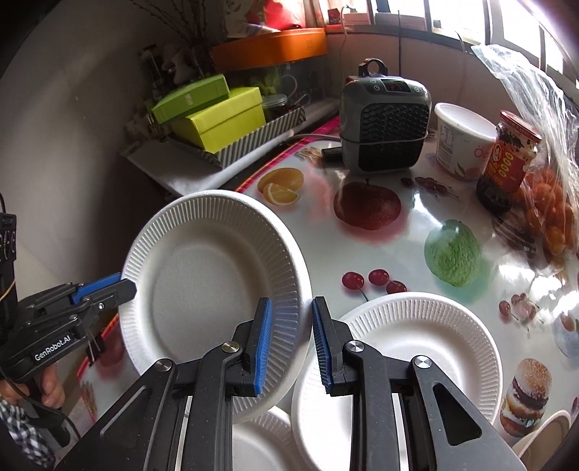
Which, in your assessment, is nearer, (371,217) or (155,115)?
(371,217)

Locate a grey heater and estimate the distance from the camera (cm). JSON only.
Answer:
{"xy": [385, 130], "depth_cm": 21.3}

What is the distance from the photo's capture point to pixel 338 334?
8.9 centimetres

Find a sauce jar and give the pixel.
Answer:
[507,159]

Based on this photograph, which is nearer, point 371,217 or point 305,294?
point 305,294

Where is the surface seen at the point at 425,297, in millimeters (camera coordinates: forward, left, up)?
(160, -115, -43)

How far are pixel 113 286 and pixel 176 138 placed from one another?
466 millimetres

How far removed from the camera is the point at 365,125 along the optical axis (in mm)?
208

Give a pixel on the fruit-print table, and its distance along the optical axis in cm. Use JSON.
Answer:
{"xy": [380, 239], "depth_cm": 22.0}

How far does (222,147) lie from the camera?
15.10 inches

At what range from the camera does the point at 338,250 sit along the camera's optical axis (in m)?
0.222

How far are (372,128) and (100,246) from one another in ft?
3.727

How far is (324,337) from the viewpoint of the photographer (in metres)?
0.087

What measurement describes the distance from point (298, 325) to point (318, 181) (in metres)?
0.220

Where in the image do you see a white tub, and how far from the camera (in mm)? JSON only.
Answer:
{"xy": [459, 141], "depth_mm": 212}

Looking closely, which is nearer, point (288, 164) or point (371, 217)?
point (371, 217)

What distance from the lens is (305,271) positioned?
128 millimetres

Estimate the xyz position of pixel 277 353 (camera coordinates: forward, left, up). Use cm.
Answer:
(11.5, 0.6, -6.0)

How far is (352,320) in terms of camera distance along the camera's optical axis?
0.542ft

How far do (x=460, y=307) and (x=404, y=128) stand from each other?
0.660 ft

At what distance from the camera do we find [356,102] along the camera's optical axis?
0.190 meters
